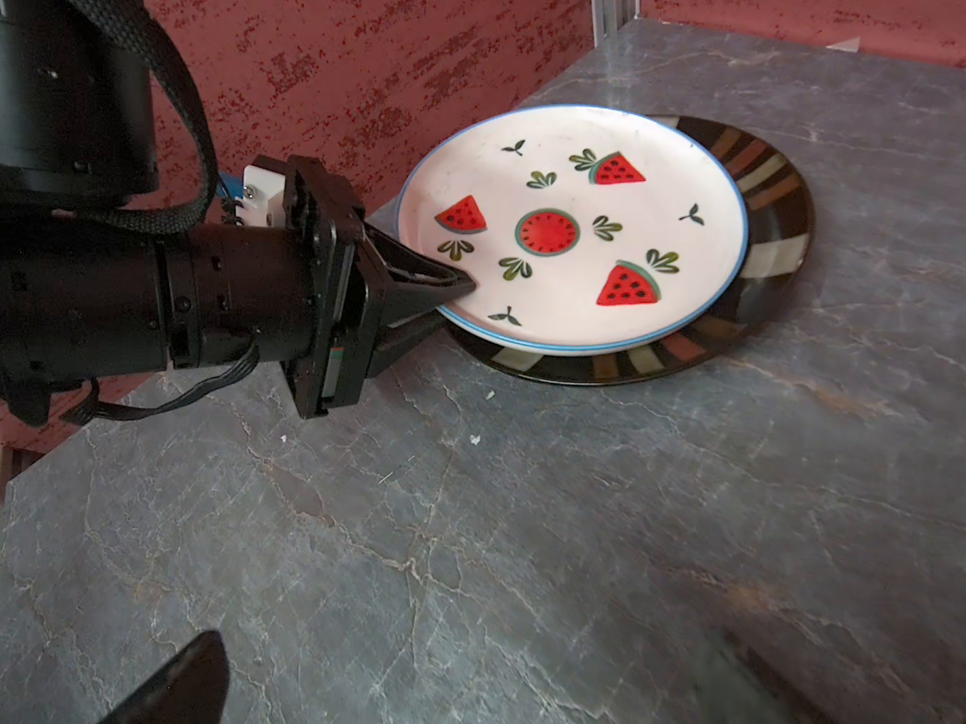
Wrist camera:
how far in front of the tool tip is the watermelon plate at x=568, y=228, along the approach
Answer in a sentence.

In the gripper's forward direction, the gap from the tips to the watermelon plate at x=568, y=228 measures 9.8 in.

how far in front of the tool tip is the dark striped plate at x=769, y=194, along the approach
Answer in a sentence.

In the gripper's forward direction, the gap from the tips to the dark striped plate at x=769, y=194 measures 9.0 in.

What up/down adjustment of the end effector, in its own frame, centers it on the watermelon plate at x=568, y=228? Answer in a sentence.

The up/down move of the end effector in its own frame that lines it up with the watermelon plate at x=568, y=228 is 1.4 in up.

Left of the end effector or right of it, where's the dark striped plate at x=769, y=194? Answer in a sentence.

To reach the dark striped plate at x=769, y=194, the hand has to go right.

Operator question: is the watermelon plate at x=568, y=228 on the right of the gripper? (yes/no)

Yes

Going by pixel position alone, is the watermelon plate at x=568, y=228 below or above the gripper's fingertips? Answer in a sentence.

The watermelon plate at x=568, y=228 appears above the gripper's fingertips in the shot.

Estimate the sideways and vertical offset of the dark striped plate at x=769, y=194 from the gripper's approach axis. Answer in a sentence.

The alignment correction needed for the dark striped plate at x=769, y=194 in the gripper's own frame is 7.3 in right and 2.2 in up.

